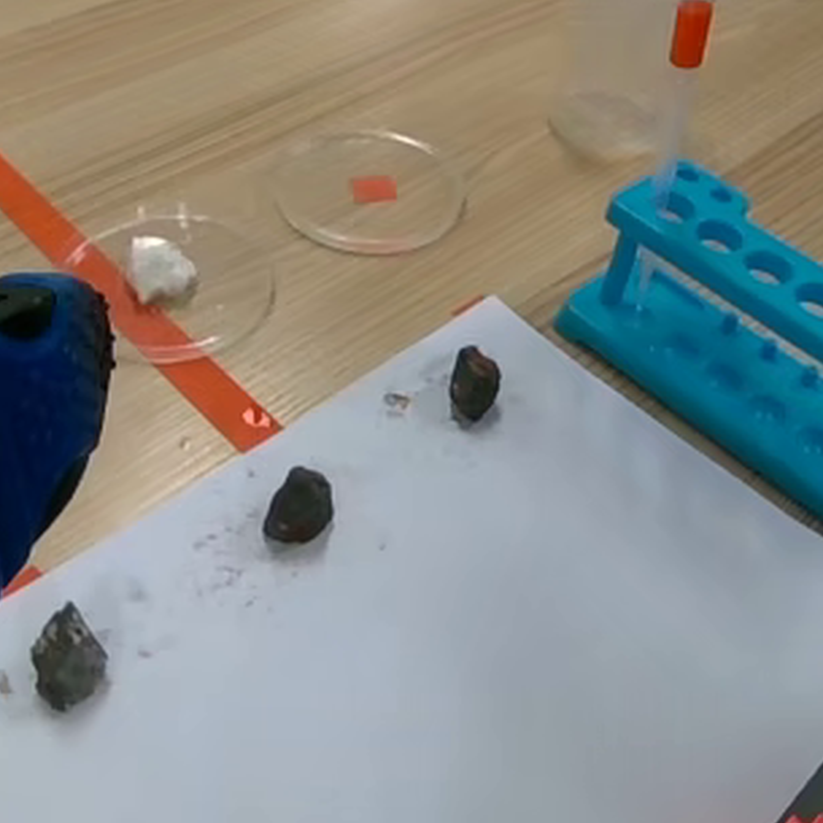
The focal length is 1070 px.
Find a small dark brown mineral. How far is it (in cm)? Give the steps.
Position in the image: (298, 519)
Endpoints: (292, 543), (313, 470)
Span in the image = √((313 - 292)² + (543 - 470)²) = 76 px
True span ≈ 2.6 cm
Distance = focal length · true span / span in the image = 1070 · 2.6 / 76 = 36.6 cm
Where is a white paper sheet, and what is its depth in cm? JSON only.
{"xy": [514, 716], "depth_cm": 33.1}
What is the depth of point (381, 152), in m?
0.540
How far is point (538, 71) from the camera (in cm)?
61.3
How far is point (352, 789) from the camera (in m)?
0.309
